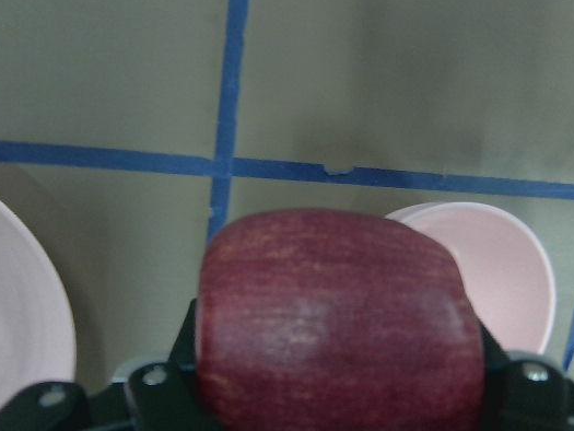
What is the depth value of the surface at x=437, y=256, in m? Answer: Roughly 0.133 m
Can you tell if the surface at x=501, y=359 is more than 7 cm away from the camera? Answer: Yes
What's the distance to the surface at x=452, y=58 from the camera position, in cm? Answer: Roughly 27.8 cm
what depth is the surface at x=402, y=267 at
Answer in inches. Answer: Roughly 4.9 in
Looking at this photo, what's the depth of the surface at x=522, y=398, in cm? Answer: Roughly 10.0 cm
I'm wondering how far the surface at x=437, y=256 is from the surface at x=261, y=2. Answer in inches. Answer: Roughly 6.7 in
